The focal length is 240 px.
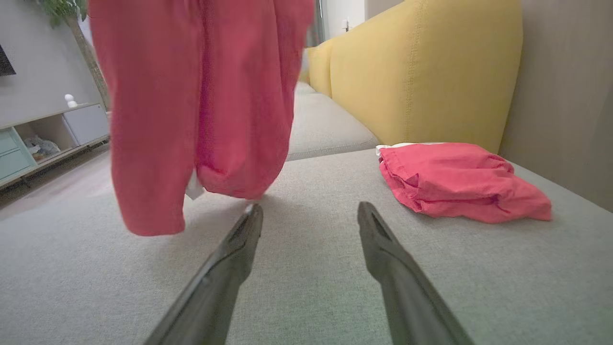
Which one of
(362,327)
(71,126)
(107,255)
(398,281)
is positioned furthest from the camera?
(71,126)

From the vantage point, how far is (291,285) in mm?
214

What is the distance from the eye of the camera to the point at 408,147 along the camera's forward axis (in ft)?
1.156

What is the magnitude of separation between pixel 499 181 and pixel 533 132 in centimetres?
47.6

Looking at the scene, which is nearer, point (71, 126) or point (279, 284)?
point (279, 284)

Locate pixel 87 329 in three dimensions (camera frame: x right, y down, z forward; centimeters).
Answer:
(-19.6, 12.3, 20.0)

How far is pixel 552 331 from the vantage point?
15.9 cm

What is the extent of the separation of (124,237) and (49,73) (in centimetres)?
333.3

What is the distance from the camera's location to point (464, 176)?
0.894 ft

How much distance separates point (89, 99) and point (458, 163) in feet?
12.618

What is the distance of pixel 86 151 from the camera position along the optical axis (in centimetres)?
260.7

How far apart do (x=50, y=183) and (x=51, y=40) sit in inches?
67.35

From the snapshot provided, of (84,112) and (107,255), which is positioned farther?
(84,112)

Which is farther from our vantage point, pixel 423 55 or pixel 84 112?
pixel 84 112

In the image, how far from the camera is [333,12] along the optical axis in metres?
2.416

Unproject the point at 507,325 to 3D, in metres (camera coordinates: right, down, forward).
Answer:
(0.147, 0.099, 0.166)

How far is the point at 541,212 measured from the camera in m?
0.245

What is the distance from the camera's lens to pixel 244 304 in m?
0.204

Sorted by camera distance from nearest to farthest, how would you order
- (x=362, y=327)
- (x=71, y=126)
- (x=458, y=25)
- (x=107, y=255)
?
(x=362, y=327)
(x=107, y=255)
(x=458, y=25)
(x=71, y=126)

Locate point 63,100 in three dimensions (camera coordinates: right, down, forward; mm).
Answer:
(-2594, -972, 2383)

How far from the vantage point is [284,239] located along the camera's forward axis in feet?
0.862

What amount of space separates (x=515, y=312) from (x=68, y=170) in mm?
3070

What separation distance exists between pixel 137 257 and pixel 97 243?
8.7 cm
